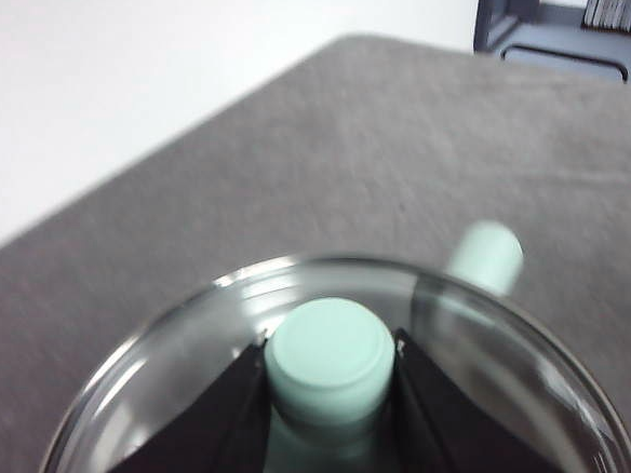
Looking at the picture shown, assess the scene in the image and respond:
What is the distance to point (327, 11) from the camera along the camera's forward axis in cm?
73.7

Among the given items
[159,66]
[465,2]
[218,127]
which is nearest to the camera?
[159,66]

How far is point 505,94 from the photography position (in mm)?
616

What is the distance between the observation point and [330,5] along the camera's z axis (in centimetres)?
73.6

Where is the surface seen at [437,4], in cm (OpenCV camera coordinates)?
(25.8, -49.3, 103.6)

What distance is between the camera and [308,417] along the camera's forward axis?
4.12 inches

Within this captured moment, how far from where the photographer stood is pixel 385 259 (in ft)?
0.66

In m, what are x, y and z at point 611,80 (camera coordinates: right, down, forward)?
(0.384, -0.203, 0.628)

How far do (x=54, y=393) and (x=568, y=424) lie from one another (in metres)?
0.32

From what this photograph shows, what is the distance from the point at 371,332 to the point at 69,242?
414mm

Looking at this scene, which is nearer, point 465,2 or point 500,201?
point 500,201

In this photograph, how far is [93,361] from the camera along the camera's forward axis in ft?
1.16

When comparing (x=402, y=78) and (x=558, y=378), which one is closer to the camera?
(x=558, y=378)

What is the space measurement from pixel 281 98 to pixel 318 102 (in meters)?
0.05

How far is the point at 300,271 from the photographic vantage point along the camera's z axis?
0.660 feet

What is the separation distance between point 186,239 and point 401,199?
0.669 feet

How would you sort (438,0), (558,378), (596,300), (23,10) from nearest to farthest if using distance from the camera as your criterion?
(558,378) → (596,300) → (23,10) → (438,0)

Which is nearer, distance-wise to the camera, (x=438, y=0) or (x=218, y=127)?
(x=218, y=127)

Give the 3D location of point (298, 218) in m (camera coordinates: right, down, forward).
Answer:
(-0.016, -0.017, 0.459)

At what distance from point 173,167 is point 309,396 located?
468 mm

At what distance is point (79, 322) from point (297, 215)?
20.0 centimetres

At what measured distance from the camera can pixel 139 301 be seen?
393mm

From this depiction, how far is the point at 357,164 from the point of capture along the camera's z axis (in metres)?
0.52
